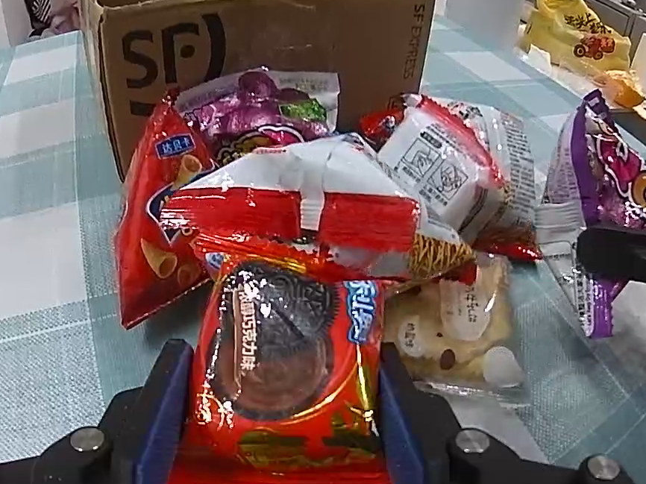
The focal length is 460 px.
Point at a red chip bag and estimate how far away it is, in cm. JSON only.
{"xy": [157, 262], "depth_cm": 20.8}
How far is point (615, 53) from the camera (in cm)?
81.5
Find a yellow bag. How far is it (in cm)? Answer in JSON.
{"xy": [563, 26], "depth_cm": 84.0}
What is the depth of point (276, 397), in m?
0.104
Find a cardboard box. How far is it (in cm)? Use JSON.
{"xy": [199, 19], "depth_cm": 24.0}
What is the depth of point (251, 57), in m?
0.269
